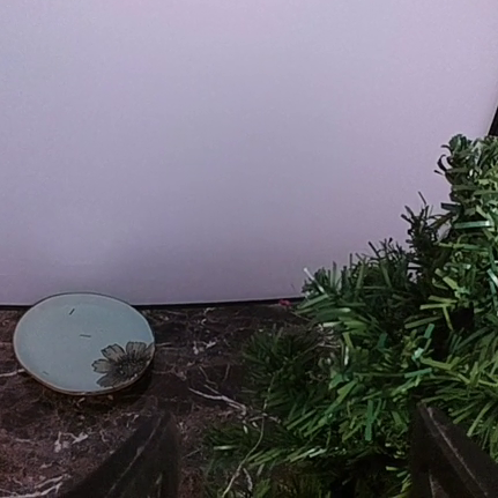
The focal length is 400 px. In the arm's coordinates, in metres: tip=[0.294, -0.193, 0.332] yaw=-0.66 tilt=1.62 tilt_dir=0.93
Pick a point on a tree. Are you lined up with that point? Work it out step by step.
Tree: at (469, 314)
Going straight down, the gripper lands: below the image
Gap right in the image ≈ 0.071 m
Gap up in the image ≈ 0.057 m
Image right, in the arm's axes = (cos(yaw), sin(yaw)) = (cos(-0.66), sin(-0.66)) = (0.790, -0.613)
Image up, in the arm's axes = (-sin(yaw), cos(yaw)) = (0.613, 0.790)
Move = gap right × image right + gap up × image up = 0.071 × (0.790, -0.613) + 0.057 × (0.613, 0.790) = (0.091, 0.002) m
New position = tip + move = (0.294, -0.193) + (0.091, 0.002) = (0.385, -0.191) m
Length of the move = √(0.091² + 0.002²) = 0.091 m
Lined up (within 0.02 m)? 0.091 ≥ 0.02, so no
